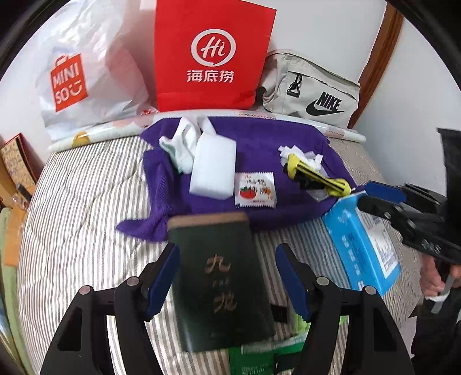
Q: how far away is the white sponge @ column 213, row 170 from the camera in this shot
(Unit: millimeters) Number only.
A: 214
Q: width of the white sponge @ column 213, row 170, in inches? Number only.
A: 2
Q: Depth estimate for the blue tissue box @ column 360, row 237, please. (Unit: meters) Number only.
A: 0.18
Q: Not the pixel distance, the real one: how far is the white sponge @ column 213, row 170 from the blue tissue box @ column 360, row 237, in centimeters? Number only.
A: 21
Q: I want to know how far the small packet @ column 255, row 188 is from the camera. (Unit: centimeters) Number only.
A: 25
